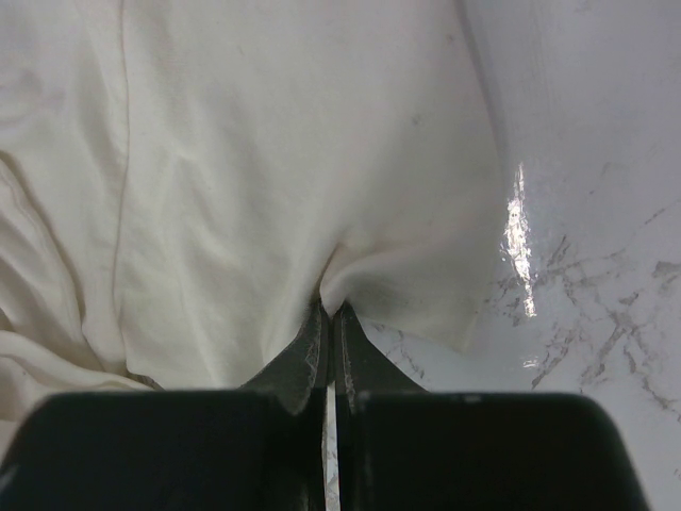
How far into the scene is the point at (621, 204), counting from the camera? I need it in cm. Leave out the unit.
12
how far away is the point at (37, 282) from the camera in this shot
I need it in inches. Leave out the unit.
7
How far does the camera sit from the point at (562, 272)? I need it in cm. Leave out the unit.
13
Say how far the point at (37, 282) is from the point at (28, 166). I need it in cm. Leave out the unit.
5
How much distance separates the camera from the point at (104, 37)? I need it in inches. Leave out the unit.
6
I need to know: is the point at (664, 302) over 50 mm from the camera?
Yes
